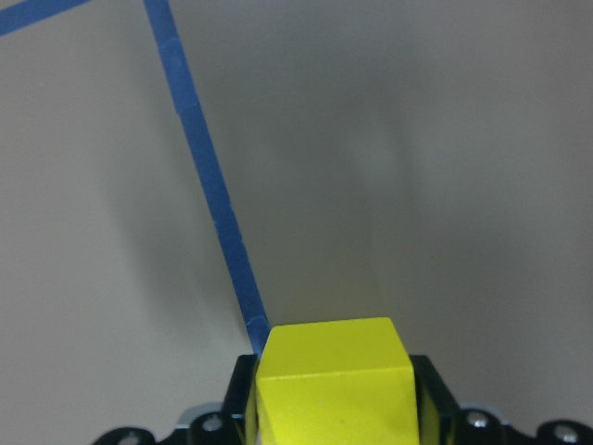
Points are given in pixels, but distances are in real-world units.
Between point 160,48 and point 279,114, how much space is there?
0.056 m

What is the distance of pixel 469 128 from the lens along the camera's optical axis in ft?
0.552

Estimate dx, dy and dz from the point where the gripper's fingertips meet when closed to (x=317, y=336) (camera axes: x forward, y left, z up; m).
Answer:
(0.003, 0.005, 0.015)

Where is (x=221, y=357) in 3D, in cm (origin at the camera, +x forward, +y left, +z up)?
(18.7, 3.4, -5.8)

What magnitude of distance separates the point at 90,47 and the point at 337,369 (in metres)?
0.160

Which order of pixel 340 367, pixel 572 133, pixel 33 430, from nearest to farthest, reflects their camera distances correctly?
pixel 340 367, pixel 572 133, pixel 33 430

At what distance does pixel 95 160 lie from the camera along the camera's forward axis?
18.2cm

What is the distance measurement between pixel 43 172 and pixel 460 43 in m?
0.180

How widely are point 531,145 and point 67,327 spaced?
210 mm

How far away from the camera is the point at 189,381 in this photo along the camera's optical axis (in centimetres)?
18.9

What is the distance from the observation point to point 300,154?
175 millimetres

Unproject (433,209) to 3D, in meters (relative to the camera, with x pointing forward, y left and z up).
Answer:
(0.173, -0.054, 0.006)

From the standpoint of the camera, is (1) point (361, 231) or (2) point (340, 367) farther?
(1) point (361, 231)

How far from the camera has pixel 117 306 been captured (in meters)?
0.188

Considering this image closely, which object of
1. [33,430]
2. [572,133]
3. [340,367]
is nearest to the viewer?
[340,367]

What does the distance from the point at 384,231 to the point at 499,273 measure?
0.161 ft

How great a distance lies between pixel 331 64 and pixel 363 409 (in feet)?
0.416

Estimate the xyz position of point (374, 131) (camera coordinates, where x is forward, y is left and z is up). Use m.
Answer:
(0.172, -0.030, 0.037)

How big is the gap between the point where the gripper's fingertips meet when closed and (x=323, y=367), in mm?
24

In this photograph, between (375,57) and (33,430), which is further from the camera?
(33,430)

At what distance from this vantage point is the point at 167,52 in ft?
0.575

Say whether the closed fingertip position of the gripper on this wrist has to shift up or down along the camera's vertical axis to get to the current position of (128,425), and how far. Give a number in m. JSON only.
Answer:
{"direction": "down", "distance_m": 0.035}

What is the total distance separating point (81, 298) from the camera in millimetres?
189

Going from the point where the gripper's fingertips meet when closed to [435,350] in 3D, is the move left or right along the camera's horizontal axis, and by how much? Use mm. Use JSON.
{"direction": "right", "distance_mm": 44}

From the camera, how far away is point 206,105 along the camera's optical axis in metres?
0.176

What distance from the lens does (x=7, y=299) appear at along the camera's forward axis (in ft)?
0.632

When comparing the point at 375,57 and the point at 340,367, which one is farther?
the point at 375,57
